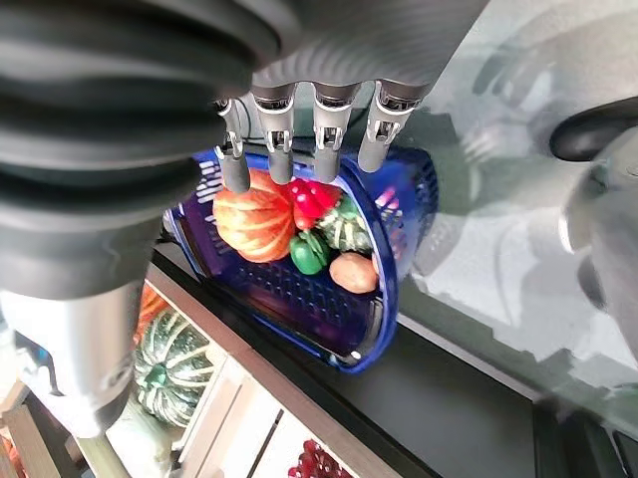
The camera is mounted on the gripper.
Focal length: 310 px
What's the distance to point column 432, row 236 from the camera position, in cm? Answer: 70.4 centimetres or so.
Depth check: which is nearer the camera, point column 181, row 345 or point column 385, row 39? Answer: That would be point column 385, row 39.
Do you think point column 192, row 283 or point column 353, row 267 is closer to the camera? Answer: Point column 353, row 267, I think.
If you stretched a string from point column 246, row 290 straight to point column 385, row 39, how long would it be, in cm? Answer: Straight line: 57.5 centimetres.
